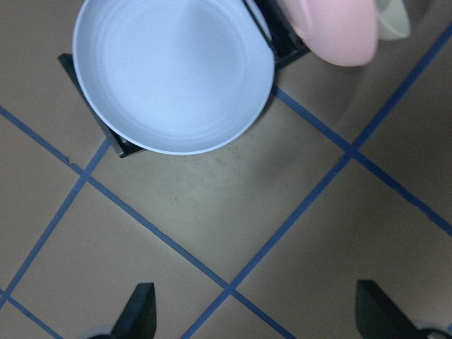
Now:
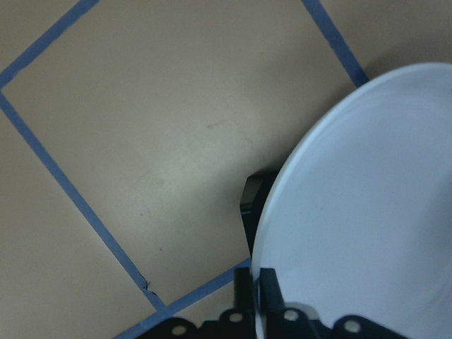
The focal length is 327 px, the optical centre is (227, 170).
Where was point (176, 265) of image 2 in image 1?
[83, 139]
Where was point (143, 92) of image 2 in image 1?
[27, 33]
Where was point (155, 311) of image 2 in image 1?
[78, 176]
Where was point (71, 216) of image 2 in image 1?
[12, 128]
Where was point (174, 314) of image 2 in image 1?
[93, 174]
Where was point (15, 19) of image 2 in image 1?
out of view
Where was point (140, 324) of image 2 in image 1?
[75, 189]
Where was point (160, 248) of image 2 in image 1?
[70, 131]
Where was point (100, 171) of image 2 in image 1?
[19, 92]
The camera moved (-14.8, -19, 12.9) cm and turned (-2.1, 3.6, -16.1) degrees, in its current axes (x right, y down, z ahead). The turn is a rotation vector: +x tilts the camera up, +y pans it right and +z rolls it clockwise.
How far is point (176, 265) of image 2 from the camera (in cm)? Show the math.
Same point in image 1: (83, 139)
Lens distortion: small
Corrected for the turn = (83, 139) rotated by (2.1, -3.6, 16.1) degrees = (74, 83)
Parallax in y = 83 − 265 = -182 px
Pixels from centre = 83 − 170 = -87 px
Depth = (focal length × move down − pixels from centre × move ahead) / parallax = (327 × (-19) − (-87) × 12.9) / (-182) = (-6213 − (-1122.3)) / (-182) = -5090.7 / (-182) = 28.0 cm
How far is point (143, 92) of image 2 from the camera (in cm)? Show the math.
Same point in image 1: (27, 33)
Lens distortion: small
Corrected for the turn = (27, 33) rotated by (2.1, -3.6, 16.1) degrees = (45, -43)
Parallax in y = -43 − 92 = -135 px
Pixels from centre = -43 − 170 = -213 px
Depth = (focal length × move down − pixels from centre × move ahead) / parallax = (327 × (-19) − (-213) × 12.9) / (-135) = (-6213 − (-2747.7)) / (-135) = -3465.3 / (-135) = 25.7 cm
